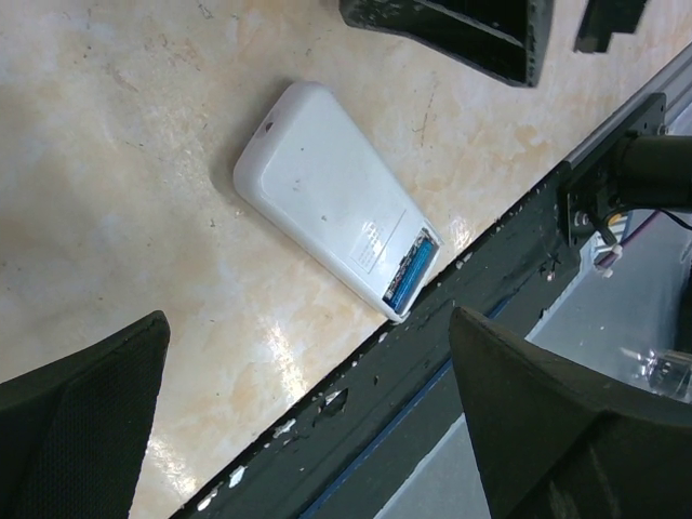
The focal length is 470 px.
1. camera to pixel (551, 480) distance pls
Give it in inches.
~4 in
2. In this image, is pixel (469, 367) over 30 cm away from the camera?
nope
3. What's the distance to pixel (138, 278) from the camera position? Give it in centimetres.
~16 cm
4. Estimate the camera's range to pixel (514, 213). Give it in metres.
~0.34 m
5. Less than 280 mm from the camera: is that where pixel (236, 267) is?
yep
